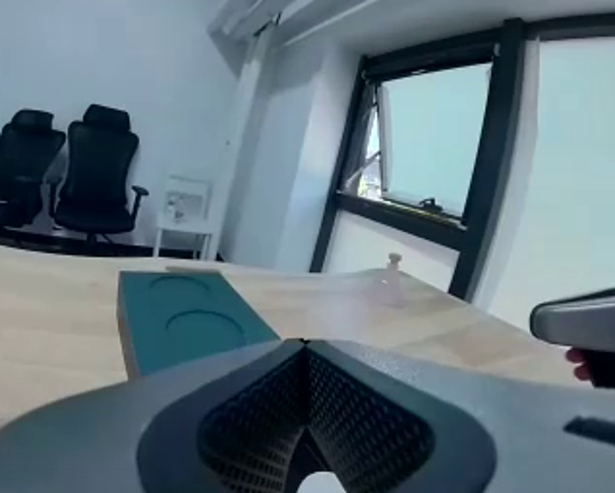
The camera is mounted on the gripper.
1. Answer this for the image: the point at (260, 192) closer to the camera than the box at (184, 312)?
no
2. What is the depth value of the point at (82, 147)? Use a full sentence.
Along the camera's viewing axis, the point at (82, 147) is 168 cm out.
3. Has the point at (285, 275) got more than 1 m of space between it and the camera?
no
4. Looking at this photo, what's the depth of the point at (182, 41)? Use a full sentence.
In camera coordinates, the point at (182, 41) has a depth of 190 cm.
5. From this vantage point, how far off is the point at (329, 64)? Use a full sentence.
The point at (329, 64) lies at roughly 148 cm from the camera.
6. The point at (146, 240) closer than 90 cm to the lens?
no
